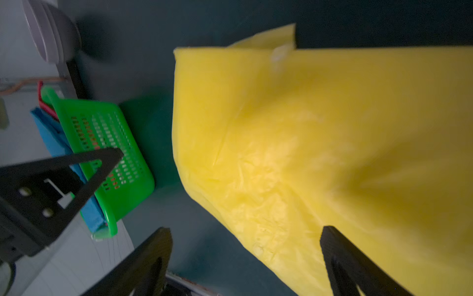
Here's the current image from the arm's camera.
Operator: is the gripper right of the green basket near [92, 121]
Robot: Yes.
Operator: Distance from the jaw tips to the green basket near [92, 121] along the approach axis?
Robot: Measured along the approach axis, the fingertips are short of the green basket near [92, 121] by 8.5 in.
